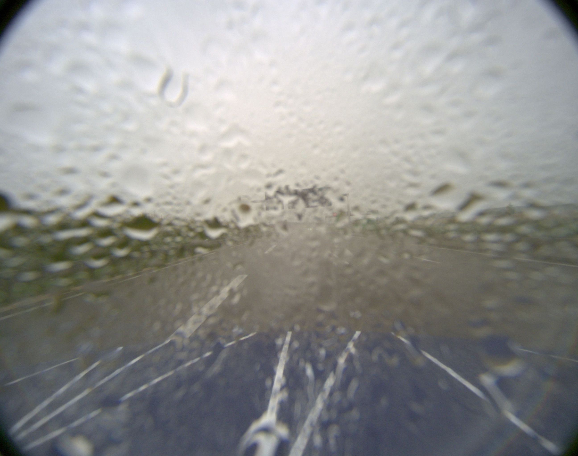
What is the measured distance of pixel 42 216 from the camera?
11226 mm

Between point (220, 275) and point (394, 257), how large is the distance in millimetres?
8452

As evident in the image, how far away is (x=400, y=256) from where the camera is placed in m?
10.8

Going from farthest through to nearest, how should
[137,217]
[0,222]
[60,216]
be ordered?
[137,217] → [60,216] → [0,222]

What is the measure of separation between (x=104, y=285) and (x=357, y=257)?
10486 mm

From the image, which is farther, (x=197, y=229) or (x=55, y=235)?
(x=197, y=229)

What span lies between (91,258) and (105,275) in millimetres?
4211

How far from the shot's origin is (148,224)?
18.1 m

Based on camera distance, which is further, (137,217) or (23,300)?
(137,217)

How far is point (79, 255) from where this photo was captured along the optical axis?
995 cm

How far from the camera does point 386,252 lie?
40.9ft

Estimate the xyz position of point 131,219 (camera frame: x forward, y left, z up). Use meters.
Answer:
(17.34, 13.59, 0.93)

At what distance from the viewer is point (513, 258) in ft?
31.7

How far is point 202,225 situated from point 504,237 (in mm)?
30513

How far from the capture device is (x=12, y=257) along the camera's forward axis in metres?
7.89

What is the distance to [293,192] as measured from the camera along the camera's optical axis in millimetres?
43171

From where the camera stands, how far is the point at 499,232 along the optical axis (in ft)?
35.9

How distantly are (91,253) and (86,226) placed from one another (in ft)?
11.0

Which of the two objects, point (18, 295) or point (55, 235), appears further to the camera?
point (55, 235)

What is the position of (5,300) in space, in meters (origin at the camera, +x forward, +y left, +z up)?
(5.41, 7.59, -1.88)

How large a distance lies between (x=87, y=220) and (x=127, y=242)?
2914mm

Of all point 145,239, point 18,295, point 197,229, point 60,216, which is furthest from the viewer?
point 197,229

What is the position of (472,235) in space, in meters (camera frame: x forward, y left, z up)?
(12.55, -11.26, -0.35)
